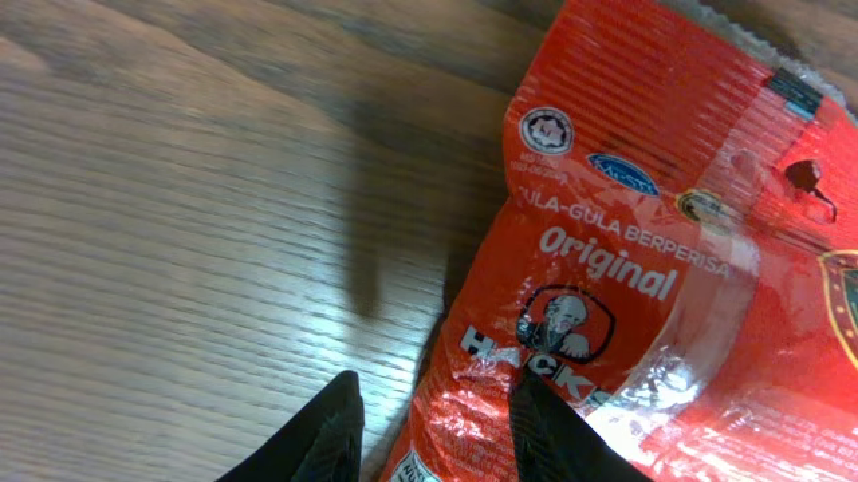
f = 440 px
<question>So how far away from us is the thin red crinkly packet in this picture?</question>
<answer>About 3.5 in</answer>
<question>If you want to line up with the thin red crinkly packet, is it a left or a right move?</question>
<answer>Right</answer>
